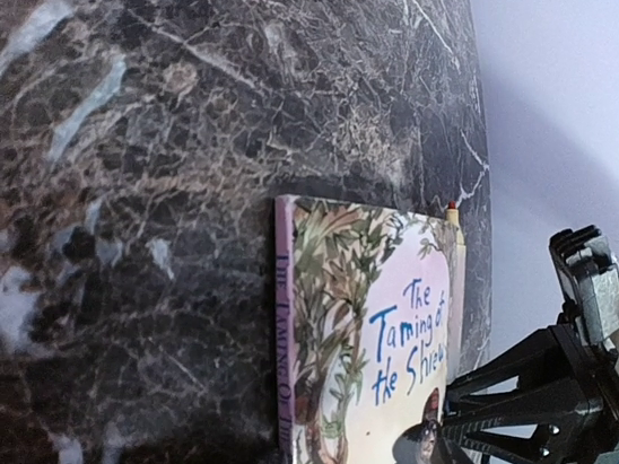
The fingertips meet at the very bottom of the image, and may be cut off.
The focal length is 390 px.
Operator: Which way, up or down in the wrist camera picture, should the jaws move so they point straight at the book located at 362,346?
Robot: Up.
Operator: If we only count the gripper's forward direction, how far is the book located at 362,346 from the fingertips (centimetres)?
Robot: Around 3.3 centimeters.
